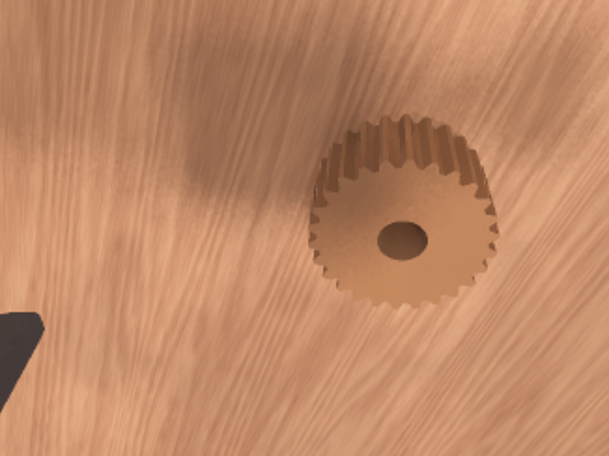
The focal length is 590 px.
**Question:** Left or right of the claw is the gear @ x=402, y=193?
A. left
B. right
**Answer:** B

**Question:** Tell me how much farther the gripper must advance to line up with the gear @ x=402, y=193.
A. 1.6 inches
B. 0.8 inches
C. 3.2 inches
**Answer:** A

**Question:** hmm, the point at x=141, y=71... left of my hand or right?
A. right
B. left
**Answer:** B

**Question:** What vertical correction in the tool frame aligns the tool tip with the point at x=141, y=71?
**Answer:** Up 0.6 inches

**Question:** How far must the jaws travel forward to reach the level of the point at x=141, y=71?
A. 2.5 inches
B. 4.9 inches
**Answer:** A

